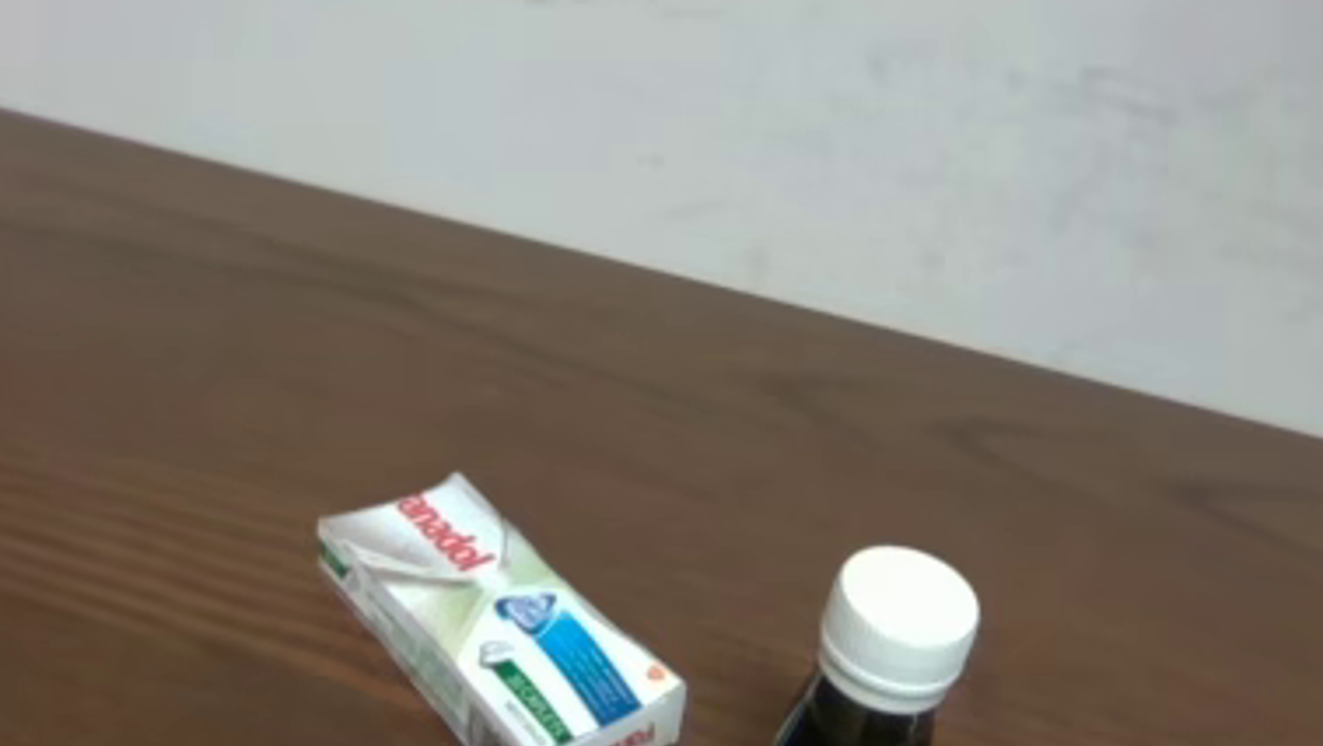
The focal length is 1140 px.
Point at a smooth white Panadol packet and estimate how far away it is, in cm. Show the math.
Location: (554, 695)
Endpoints: (425, 694), (559, 577)
Apparent size = √((559 − 425)² + (694 − 577)²) = 178 px
True size ≈ 4.9 cm
Distance from the camera = focal length × true size ÷ apparent size = 1140 × 4.9 ÷ 178 = 31.4 cm
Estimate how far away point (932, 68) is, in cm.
54.2
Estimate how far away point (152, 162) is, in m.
0.61
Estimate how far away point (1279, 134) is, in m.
0.53
